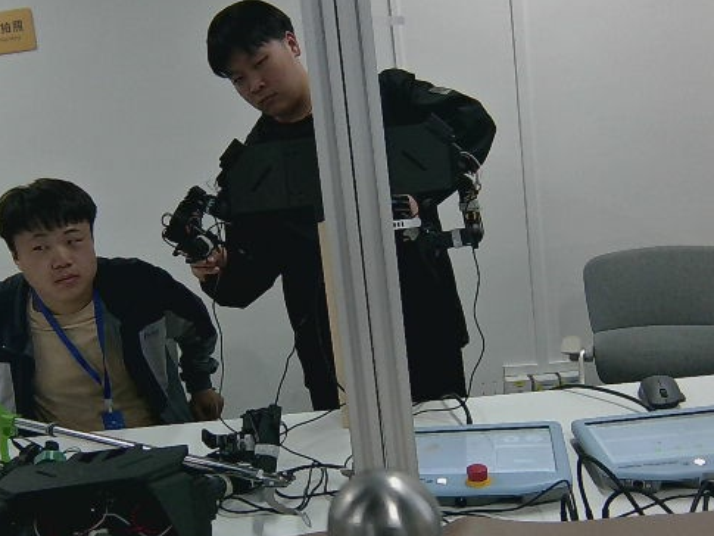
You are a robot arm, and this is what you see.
Taking 3 m as the threshold, is the spot at pixel x=140, y=407 beyond it from the camera? (Y/N)
N
distance from camera to the spot at pixel x=164, y=59 (m)? Just the number.
2.54
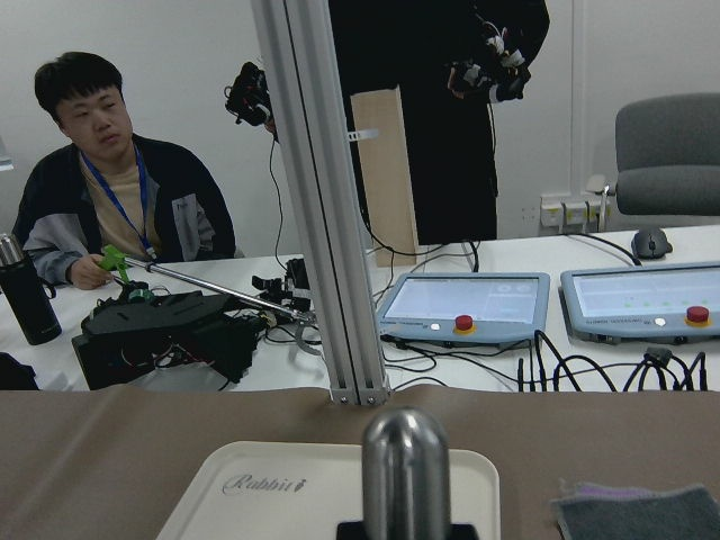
Taking 1.1 m as the threshold, is the spot at pixel x=606, y=354 beyond it from the camera? (Y/N)
N
distance from camera to the spot at pixel x=306, y=437 (m)? Just the number.
0.56
